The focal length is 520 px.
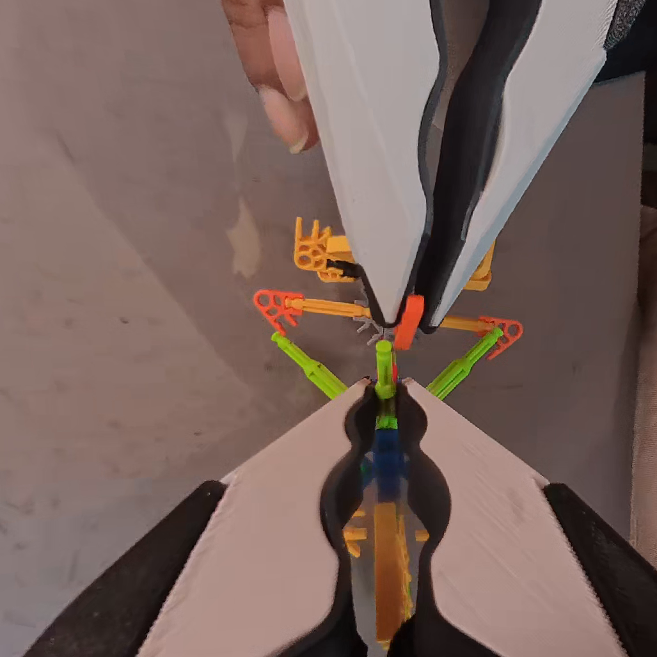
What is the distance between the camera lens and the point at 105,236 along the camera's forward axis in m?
0.169

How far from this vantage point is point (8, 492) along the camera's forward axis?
0.492 ft

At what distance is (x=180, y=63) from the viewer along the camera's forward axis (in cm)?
18.4

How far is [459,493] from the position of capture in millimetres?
88

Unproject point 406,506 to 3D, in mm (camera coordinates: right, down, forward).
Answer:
(33, 73, 195)

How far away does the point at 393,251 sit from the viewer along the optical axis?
11.3cm

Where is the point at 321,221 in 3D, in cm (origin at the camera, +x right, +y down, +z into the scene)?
(0.0, -3.4, 19.7)

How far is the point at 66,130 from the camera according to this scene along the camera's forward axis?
16.9cm

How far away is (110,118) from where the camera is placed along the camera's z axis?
0.570 feet

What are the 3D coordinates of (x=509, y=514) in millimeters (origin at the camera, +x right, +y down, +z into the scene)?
(32, 32, 81)

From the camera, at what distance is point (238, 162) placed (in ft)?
0.615

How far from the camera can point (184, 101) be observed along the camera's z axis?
0.183m
